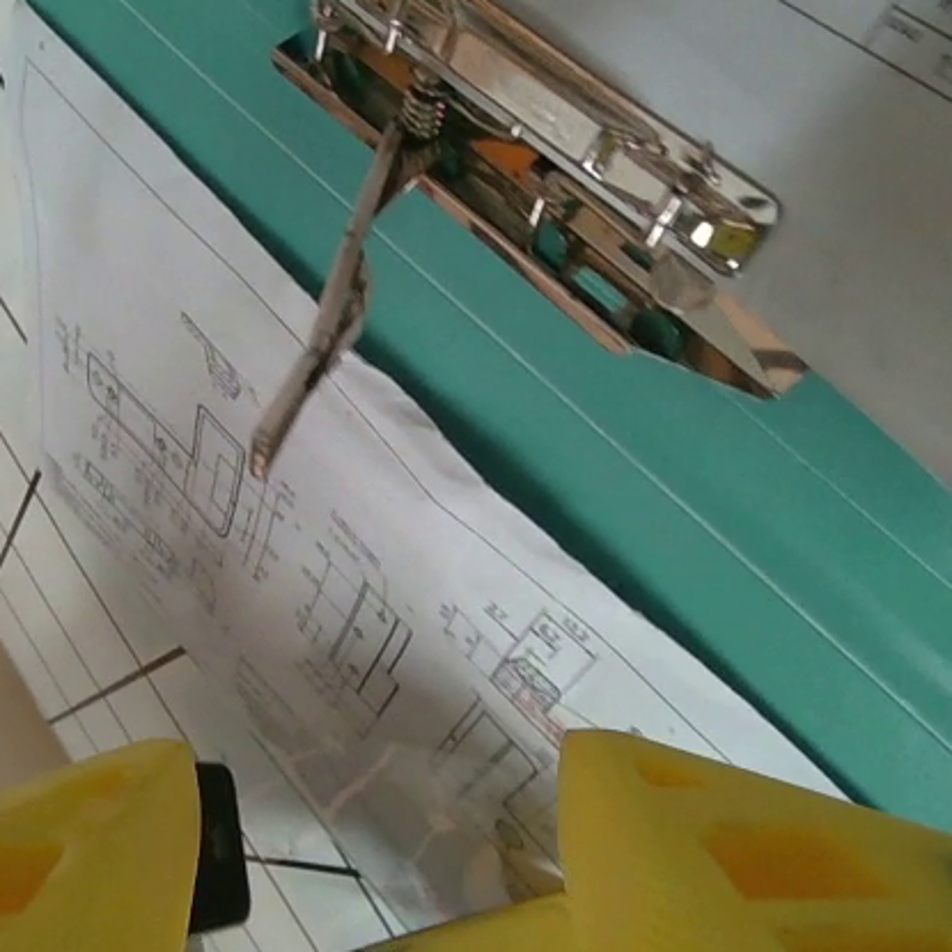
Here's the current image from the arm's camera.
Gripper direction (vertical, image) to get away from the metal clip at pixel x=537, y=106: down.
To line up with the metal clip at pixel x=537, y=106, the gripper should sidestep right.
